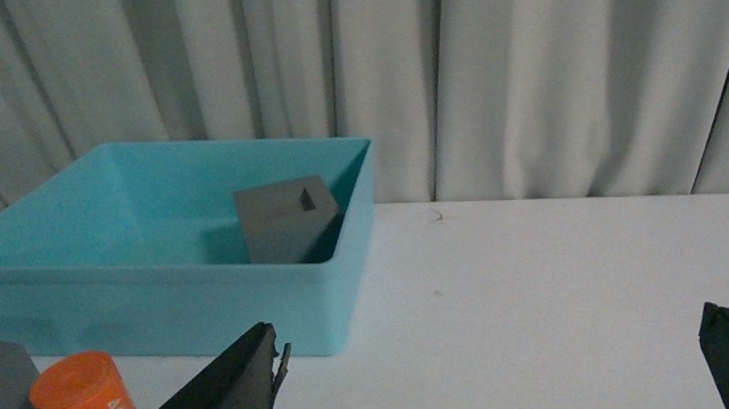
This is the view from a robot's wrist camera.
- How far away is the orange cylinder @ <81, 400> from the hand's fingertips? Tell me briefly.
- Looks like 322 mm.
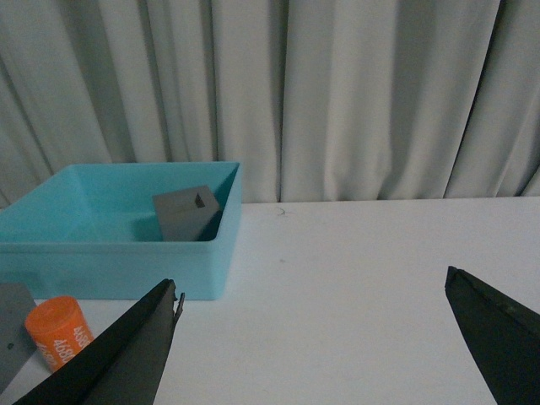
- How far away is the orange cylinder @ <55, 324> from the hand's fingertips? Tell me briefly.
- Looks like 324 mm.
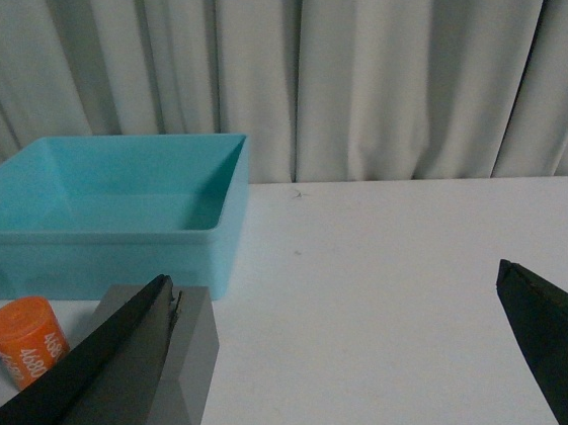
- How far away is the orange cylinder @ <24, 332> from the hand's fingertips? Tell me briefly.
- Looks like 322 mm.
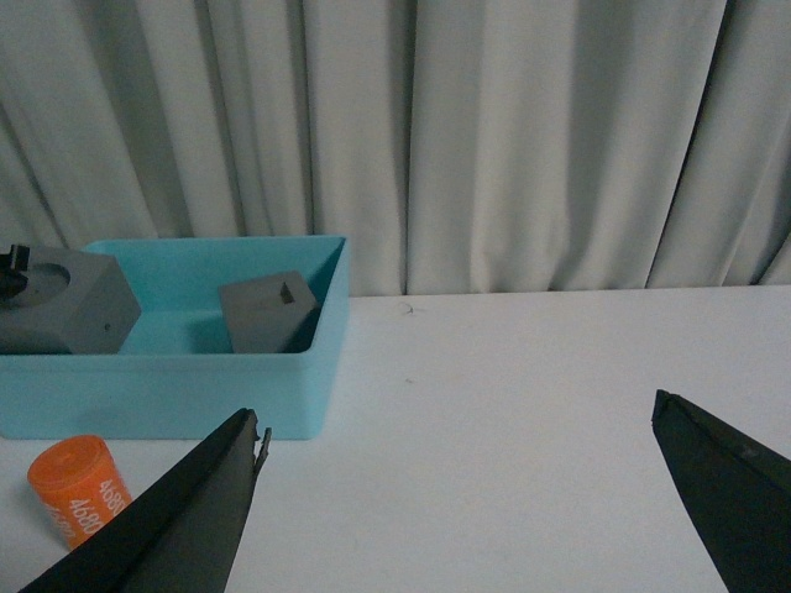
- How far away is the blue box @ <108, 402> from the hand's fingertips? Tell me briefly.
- Looks like 420 mm.
